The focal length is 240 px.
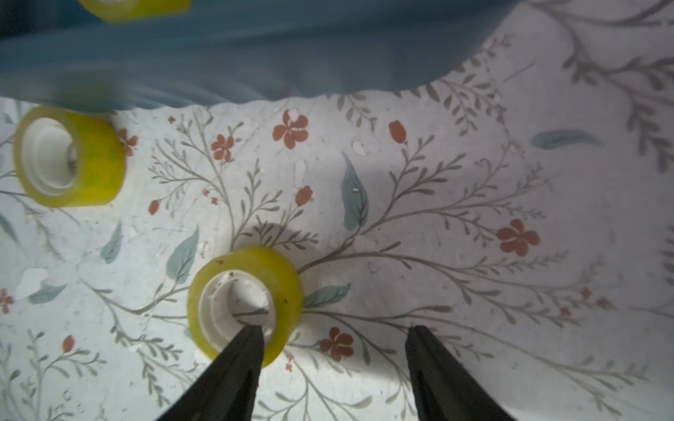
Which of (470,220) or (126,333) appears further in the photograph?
(126,333)

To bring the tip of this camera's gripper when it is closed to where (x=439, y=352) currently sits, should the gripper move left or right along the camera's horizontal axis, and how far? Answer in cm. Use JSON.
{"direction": "right", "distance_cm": 3.4}

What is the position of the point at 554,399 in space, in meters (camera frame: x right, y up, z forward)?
(0.090, -0.073, 0.096)

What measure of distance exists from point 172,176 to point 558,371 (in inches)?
7.60

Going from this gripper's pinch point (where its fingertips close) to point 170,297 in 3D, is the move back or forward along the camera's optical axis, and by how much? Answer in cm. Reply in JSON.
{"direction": "forward", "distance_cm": 3.2}

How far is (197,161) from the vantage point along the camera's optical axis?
12.0 centimetres

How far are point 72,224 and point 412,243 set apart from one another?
19.0 cm

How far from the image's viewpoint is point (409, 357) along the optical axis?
0.338ft

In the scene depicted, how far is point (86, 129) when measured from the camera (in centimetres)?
11.6

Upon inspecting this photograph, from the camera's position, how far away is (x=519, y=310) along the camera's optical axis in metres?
0.096

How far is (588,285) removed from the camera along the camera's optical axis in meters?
0.092

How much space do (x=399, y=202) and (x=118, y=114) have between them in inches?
6.07

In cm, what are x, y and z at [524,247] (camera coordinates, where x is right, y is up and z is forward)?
(7.7, -1.5, 9.5)

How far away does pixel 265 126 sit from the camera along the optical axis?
113mm

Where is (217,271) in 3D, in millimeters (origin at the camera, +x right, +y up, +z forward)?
(-49, -26, 100)

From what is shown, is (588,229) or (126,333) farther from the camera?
(126,333)

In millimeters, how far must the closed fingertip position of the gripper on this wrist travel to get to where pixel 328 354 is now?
23

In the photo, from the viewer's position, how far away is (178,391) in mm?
129

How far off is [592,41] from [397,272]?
0.360 ft

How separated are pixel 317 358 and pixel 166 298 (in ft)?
0.285

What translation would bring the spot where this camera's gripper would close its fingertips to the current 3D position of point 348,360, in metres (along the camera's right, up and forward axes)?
(0.006, -0.016, 0.015)

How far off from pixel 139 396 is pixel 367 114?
189 mm

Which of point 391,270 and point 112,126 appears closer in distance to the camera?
point 391,270

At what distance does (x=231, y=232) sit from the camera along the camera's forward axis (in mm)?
119

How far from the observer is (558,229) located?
0.304 feet
